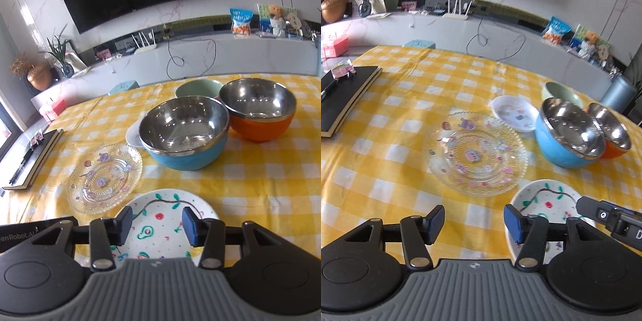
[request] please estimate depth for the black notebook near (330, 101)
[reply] 24.2 cm.
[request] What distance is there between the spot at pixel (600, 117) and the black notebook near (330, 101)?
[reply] 55.7 cm.
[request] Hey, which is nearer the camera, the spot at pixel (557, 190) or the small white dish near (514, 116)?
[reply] The spot at pixel (557, 190).
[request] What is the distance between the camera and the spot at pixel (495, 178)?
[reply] 25.7 cm.
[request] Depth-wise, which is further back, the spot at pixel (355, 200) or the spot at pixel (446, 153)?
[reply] The spot at pixel (446, 153).
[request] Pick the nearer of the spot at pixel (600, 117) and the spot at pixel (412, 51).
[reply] The spot at pixel (600, 117).
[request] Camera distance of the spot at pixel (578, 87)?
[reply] 147.7 cm.
